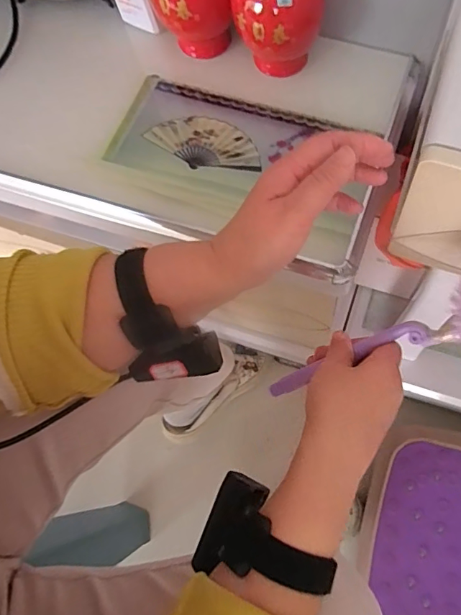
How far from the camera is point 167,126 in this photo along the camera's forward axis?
1.840 feet

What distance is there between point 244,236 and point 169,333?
0.10 m

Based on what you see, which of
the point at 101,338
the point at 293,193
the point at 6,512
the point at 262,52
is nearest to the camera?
the point at 293,193

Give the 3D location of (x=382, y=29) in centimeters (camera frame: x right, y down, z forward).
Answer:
(19.5, -34.6, 54.8)

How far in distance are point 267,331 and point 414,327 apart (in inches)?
17.36

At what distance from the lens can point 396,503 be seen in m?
0.67

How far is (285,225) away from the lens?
29.6cm

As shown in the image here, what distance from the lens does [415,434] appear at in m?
0.71

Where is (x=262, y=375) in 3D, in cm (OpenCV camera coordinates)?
(7.2, 13.6, 88.4)

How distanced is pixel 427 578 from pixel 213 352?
21.32 inches

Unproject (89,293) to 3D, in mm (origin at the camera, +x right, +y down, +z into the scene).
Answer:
(-91, -8, 335)

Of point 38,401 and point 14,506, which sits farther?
point 14,506

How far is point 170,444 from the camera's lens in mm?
884

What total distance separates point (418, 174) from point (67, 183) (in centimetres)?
39.7

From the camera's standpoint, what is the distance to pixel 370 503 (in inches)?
26.96

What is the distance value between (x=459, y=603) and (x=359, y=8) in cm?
82.5

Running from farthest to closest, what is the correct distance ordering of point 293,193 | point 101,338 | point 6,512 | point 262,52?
point 262,52 → point 6,512 → point 101,338 → point 293,193

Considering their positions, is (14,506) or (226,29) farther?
(226,29)

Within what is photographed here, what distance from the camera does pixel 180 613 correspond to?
10.81 inches

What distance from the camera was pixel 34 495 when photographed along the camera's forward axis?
468 mm

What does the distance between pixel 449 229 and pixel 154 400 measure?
0.33 metres

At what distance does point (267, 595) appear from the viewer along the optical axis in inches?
9.98

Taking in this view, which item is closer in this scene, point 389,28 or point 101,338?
point 101,338
